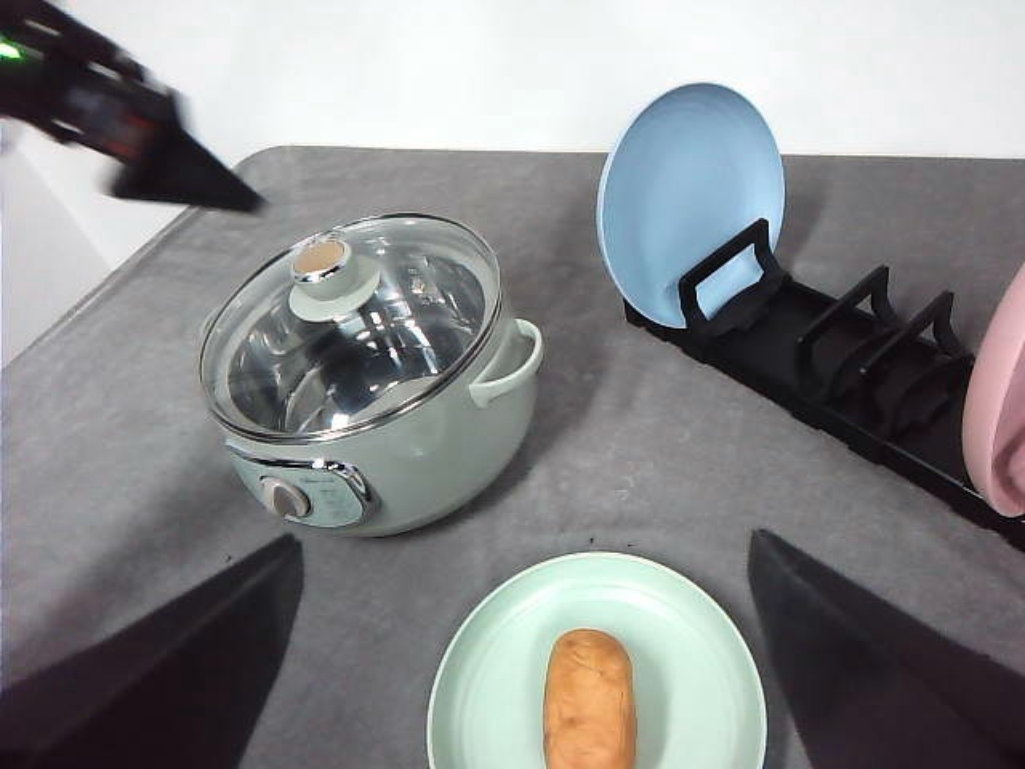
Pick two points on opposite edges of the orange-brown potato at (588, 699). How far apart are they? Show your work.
Physical size ≈ 5.0 cm
Opposite edges: (545, 699), (633, 699)
Size in the image = 633 - 545 = 88 px
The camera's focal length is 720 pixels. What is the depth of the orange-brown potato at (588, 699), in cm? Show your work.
Depth = focal length × physical size / size in the image = 720 × 5.0 / 88 = 40.9 cm
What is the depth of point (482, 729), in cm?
45.1
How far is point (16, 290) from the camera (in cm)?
145.9
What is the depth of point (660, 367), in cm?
64.0
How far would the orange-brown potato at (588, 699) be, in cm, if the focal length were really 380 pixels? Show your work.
Depth = focal length × physical size / size in the image = 380 × 5.0 / 88 = 21.6 cm
